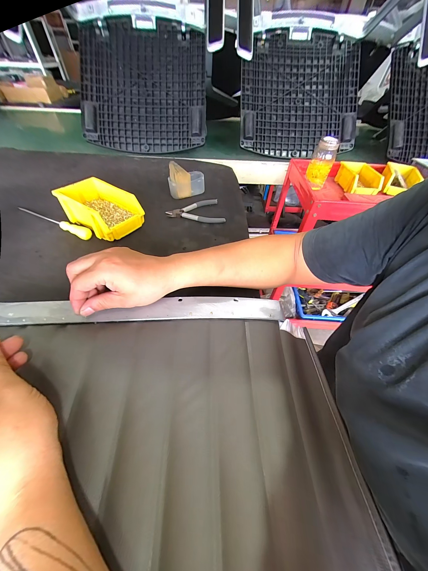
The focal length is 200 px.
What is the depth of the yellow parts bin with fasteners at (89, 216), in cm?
44.8
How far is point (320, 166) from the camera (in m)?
0.721
